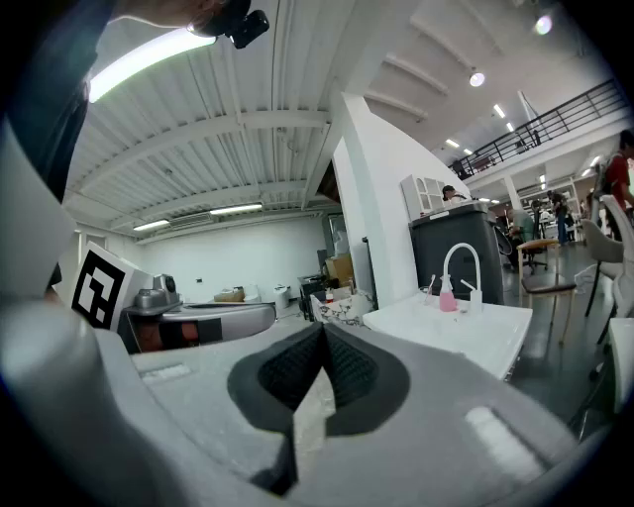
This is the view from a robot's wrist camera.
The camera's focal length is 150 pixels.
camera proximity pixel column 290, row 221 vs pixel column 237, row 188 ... Pixel column 237, row 188.
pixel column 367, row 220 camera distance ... 1.11 meters.
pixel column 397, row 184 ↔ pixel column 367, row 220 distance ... 0.38 meters.
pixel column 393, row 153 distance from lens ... 2.23 meters.
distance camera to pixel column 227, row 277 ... 3.74 meters.
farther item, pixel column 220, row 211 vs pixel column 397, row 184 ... Pixel column 220, row 211.
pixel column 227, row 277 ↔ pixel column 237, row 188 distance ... 2.41 meters.
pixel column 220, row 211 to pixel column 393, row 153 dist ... 3.86 meters.
